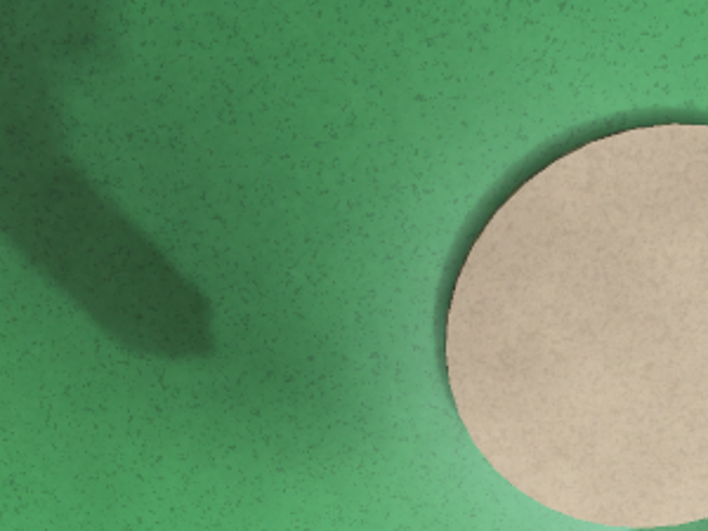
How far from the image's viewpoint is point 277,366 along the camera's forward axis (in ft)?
0.560

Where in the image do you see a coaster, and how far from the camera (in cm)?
[659,324], 16.0 cm

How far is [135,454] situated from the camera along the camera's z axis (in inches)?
6.98

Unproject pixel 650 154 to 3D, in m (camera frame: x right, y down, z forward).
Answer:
(0.060, -0.022, 0.152)

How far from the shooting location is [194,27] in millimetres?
155

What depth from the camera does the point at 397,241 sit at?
0.163 meters

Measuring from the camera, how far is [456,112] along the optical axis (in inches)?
6.16

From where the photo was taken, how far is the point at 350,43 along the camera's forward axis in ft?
0.507

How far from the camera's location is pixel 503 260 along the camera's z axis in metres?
0.159

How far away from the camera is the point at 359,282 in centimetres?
16.5
